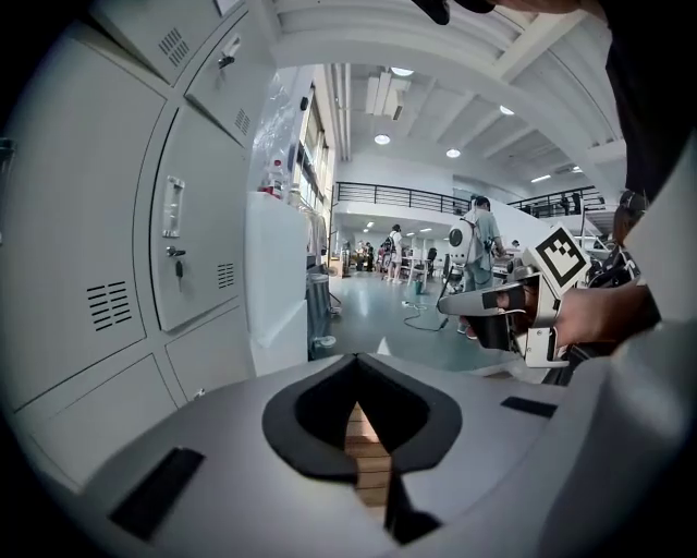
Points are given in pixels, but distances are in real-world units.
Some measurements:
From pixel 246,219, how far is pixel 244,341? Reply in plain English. Taking depth into account, pixel 246,219 and pixel 244,341 are 40.1 centimeters apart.
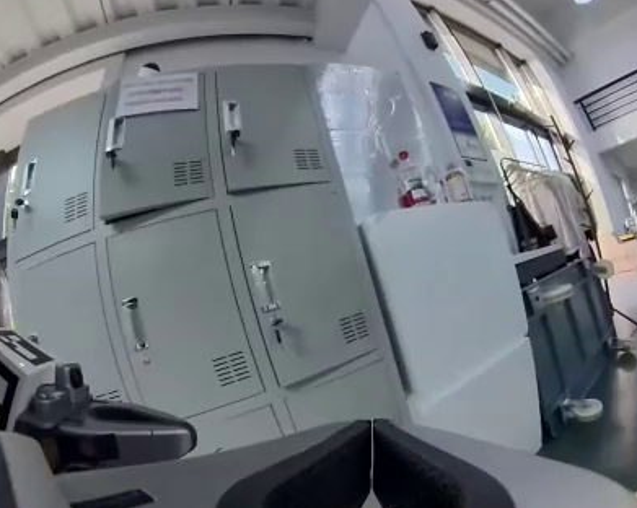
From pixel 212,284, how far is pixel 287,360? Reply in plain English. Taking depth into account, pixel 212,284 and pixel 287,360 are 23.1 centimeters apart.
